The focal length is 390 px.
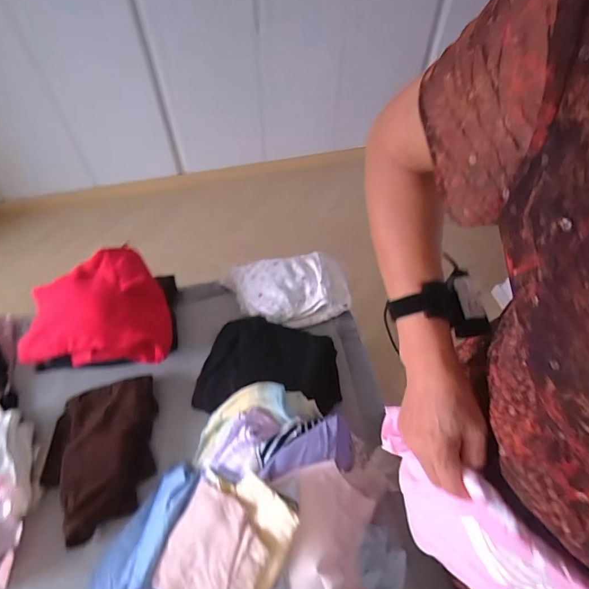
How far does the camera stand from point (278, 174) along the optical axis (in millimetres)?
2032

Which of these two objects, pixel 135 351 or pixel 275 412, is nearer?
pixel 275 412

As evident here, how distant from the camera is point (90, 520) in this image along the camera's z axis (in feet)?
2.24

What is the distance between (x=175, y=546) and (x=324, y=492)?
26.1cm

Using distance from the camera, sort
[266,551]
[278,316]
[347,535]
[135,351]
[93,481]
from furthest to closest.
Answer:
[278,316]
[135,351]
[93,481]
[347,535]
[266,551]

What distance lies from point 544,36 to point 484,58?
0.05 meters

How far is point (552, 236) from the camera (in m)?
0.22

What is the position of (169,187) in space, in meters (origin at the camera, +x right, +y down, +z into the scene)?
(-0.617, -0.526, 1.911)

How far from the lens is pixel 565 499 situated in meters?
0.28

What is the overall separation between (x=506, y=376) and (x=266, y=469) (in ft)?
1.46

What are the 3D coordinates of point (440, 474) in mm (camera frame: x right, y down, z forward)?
(134, 165, 364)

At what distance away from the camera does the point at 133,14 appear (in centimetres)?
159.9

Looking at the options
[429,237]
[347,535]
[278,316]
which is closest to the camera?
[429,237]

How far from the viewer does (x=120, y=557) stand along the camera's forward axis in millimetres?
673

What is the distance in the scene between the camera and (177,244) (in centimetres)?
177.5

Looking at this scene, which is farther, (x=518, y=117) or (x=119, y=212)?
(x=119, y=212)

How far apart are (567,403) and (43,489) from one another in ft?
2.81

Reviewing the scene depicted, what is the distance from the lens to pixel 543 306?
23.2 centimetres

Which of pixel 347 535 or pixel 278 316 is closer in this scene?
pixel 347 535

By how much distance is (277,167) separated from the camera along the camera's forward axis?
81.51 inches

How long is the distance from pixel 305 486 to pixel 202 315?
1.736ft

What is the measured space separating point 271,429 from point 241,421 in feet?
0.18

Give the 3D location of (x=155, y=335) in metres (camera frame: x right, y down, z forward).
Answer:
(-0.291, 0.086, 0.819)
